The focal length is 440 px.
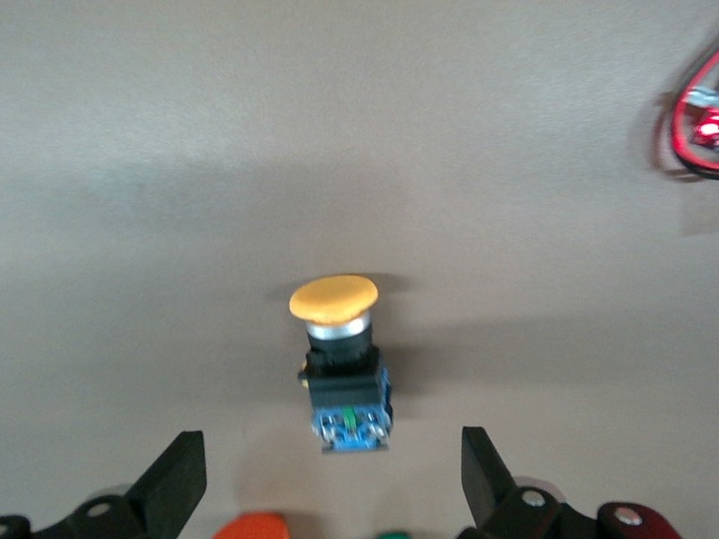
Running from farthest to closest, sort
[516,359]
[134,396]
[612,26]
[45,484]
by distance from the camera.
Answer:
[45,484]
[134,396]
[516,359]
[612,26]

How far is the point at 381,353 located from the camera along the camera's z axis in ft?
0.71

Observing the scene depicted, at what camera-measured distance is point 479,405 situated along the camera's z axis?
0.723ft

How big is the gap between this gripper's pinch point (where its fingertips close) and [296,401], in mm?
68

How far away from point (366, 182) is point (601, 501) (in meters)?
0.21

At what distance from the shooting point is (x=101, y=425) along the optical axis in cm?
24.0

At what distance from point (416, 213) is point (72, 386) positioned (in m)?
0.21

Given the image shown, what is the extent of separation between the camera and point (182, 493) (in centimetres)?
13.1

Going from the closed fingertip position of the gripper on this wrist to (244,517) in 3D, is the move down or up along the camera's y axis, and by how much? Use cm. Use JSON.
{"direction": "down", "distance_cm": 7.9}

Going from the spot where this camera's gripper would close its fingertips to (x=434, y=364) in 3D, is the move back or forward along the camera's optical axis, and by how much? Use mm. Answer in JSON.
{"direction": "forward", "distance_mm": 52}

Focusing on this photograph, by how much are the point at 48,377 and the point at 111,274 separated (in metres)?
0.07

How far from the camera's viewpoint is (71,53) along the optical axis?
0.614 ft

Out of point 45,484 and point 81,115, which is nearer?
point 81,115

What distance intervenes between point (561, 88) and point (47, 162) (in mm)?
231

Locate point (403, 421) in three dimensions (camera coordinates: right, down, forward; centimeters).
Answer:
(2.1, 7.7, 22.6)

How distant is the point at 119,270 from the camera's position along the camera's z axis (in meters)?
0.21

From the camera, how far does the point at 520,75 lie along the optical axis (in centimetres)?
17.7

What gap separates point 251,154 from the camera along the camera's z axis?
193 millimetres

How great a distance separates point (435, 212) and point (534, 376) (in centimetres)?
9.5

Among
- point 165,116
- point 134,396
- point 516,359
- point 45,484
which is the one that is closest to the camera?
point 165,116

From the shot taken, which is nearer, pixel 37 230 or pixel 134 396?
pixel 37 230

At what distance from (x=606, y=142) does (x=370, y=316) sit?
0.13 m

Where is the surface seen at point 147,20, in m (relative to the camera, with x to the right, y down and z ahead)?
(-0.090, -0.107, 0.181)

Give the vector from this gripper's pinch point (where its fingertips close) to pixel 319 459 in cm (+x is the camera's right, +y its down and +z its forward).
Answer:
(-1.3, 3.9, 7.2)

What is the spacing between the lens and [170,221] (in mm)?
205

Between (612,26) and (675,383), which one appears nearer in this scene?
(612,26)

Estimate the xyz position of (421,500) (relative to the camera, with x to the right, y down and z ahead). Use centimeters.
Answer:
(3.2, 12.5, 23.9)
